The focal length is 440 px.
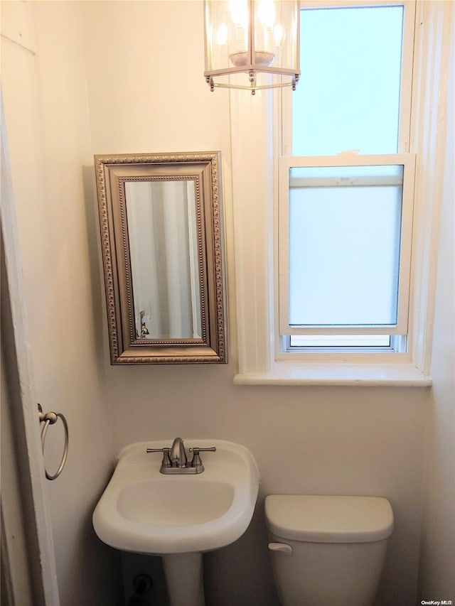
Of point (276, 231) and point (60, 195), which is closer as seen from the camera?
point (60, 195)

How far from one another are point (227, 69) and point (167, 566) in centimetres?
130

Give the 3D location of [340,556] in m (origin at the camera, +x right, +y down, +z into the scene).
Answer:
(0.33, 0.75, 1.29)

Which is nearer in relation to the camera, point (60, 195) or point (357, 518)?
point (60, 195)

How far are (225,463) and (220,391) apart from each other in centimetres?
24

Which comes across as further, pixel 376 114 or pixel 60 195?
pixel 376 114

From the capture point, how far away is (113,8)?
1244 millimetres

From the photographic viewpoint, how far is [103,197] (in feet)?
4.07

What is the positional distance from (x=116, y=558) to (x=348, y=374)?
1023 mm

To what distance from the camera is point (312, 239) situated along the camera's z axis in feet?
4.82

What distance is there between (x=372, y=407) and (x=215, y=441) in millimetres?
526

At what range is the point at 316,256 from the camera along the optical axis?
1480 mm

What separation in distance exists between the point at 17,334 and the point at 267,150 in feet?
3.04

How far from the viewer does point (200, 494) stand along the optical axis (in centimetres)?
136

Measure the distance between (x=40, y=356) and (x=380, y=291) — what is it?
1069 mm

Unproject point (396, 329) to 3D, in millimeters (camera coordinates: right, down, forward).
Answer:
(570, 91, 1480)

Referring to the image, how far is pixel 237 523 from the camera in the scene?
1.15 m

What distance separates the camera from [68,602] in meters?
1.16

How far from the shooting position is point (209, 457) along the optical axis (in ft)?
4.78

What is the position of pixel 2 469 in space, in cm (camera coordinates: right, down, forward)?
(-34, 25, 66)

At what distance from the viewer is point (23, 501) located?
2.29 feet
